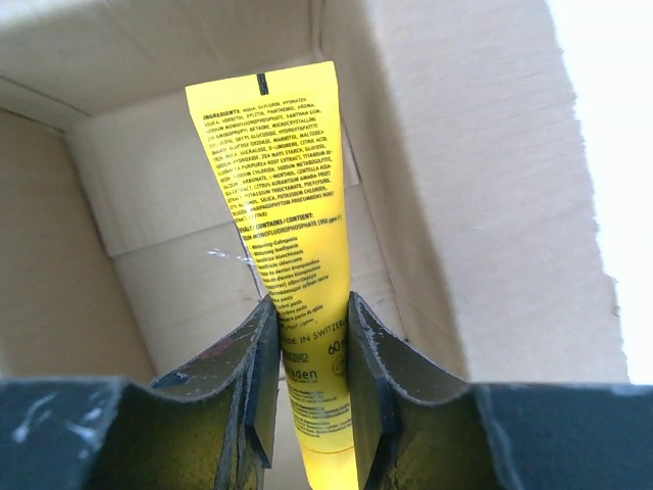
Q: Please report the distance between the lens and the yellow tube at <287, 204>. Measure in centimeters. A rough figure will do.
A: Estimated at 13 cm.
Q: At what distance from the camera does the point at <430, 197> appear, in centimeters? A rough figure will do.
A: Depth: 15 cm.
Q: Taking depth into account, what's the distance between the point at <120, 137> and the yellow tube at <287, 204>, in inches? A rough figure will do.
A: Approximately 6 in.
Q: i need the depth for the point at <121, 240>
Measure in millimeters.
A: 241 mm or so.
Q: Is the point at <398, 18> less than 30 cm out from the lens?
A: yes
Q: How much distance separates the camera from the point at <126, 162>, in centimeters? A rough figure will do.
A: Looks like 24 cm.
